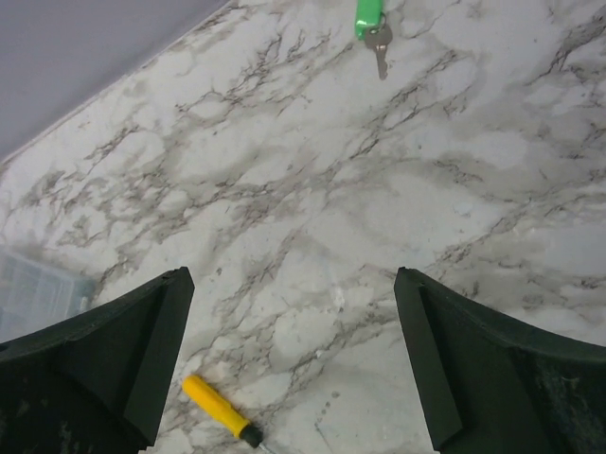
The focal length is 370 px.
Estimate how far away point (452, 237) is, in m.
0.302
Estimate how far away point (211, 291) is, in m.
0.390
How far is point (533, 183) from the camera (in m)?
0.282
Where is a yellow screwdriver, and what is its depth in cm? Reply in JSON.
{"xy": [196, 388], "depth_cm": 36.7}
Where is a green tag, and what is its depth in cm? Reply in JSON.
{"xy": [363, 19], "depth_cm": 34.4}
